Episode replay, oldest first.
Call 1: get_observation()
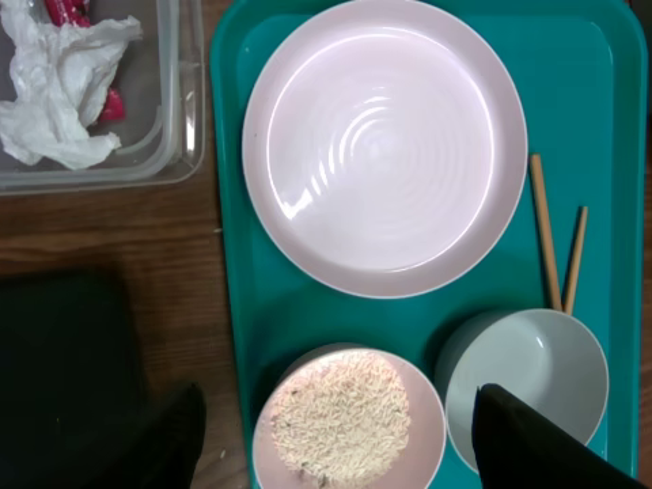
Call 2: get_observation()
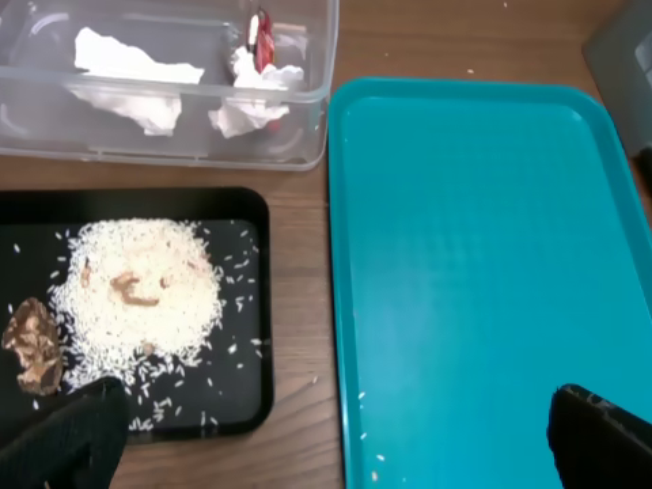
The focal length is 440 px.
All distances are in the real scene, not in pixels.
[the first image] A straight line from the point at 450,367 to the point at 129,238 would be 0.22 m long.
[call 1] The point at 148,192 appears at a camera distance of 0.28 m.
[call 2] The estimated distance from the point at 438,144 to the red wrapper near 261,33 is 0.20 m.
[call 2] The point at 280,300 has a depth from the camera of 0.37 m.
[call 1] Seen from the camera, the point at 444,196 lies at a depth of 0.30 m.
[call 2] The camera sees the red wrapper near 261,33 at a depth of 0.41 m.
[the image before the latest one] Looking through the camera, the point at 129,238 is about 0.28 m away.
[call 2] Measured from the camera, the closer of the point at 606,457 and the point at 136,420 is the point at 606,457.
